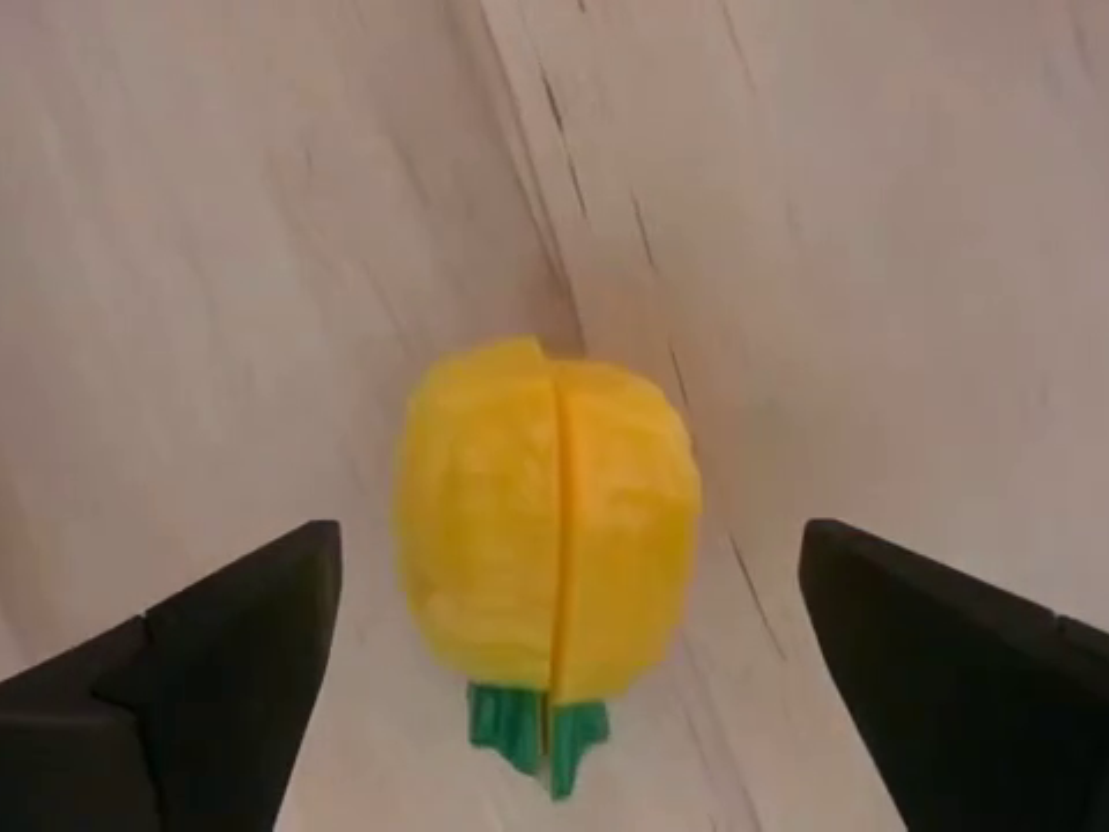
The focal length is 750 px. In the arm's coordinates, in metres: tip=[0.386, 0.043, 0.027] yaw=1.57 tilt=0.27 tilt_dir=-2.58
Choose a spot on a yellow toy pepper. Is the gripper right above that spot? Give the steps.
Yellow toy pepper: pixel (546, 511)
Where the gripper would land: (585, 549)
Error right in the image ≈ -0.004 m
Error up in the image ≈ 0.009 m
Image right, in the arm's axes = (cos(yaw), sin(yaw)) = (cos(1.57), sin(1.57)) = (0.001, 1.000)
Image up, in the arm's axes = (-sin(yaw), cos(yaw)) = (-1.000, 0.001)
Move = error right * image right + error up * image up = -0.004 * (0.001, 1.000) + 0.009 * (-1.000, 0.001) = (-0.009, -0.004) m
Target = tip + move = (0.386, 0.043) + (-0.009, -0.004) = (0.377, 0.039) m
Length of the move = sqrt((-0.009)^2 + (-0.004)^2) = 0.010 m
Lined up (within 0.02 m)? 0.010 < 0.02, so yes
